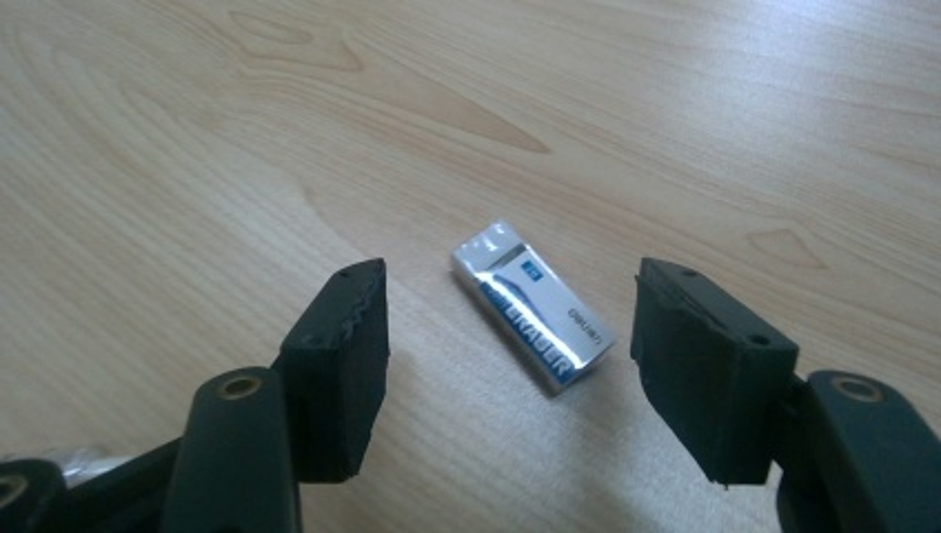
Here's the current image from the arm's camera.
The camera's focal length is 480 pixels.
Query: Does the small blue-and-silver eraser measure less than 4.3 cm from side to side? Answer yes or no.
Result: Yes
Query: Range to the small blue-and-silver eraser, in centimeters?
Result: 11.7
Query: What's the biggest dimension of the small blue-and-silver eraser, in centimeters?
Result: 4.3
